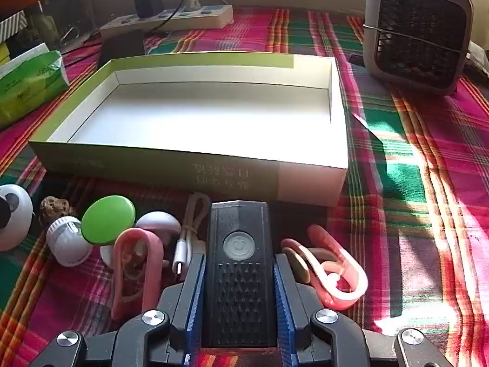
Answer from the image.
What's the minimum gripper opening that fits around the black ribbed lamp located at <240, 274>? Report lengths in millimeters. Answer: Roughly 26 millimeters
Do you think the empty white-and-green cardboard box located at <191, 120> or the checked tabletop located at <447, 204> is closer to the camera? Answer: The checked tabletop
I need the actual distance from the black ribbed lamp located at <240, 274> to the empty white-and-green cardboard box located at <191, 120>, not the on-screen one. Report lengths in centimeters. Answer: Roughly 16.7 centimeters
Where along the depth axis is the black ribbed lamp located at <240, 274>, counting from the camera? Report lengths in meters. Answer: Roughly 0.104 meters
